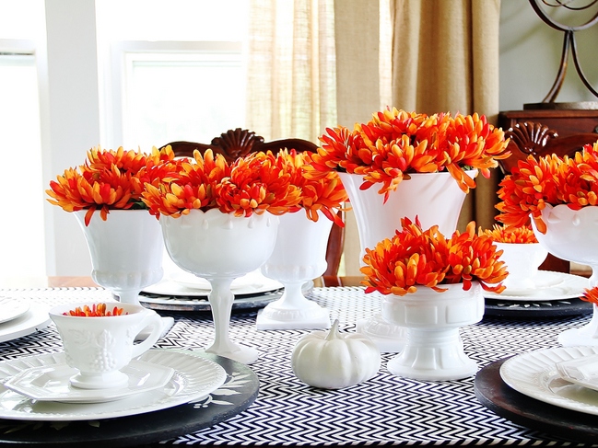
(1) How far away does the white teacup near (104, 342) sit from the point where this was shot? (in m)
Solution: 1.298 m
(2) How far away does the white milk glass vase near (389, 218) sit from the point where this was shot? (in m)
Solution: 1.530 m
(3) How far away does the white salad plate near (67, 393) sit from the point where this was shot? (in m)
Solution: 1.278 m
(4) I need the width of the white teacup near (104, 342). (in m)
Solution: 0.094 m
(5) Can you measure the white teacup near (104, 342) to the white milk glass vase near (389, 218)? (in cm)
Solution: 40.8 cm
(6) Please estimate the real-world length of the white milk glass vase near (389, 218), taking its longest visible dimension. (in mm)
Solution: 213 mm
